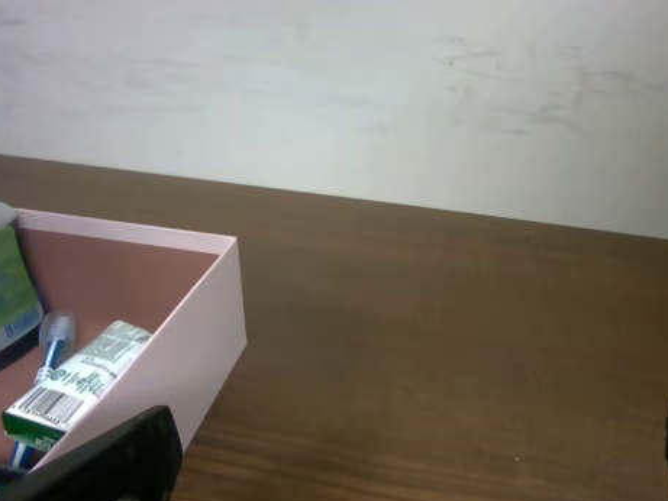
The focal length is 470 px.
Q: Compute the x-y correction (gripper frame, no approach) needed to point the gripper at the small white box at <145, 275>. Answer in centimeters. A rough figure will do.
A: Go 19 centimeters left and 8 centimeters down.
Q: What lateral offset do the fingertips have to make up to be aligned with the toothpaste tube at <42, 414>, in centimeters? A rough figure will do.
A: That's 19 centimeters left.
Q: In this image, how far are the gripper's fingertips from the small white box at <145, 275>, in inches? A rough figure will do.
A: Estimated at 12 inches.
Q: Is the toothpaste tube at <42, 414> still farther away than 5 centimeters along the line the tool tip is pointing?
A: yes
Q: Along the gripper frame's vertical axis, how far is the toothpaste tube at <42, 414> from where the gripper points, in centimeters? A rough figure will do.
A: The gripper should go 10 centimeters down.
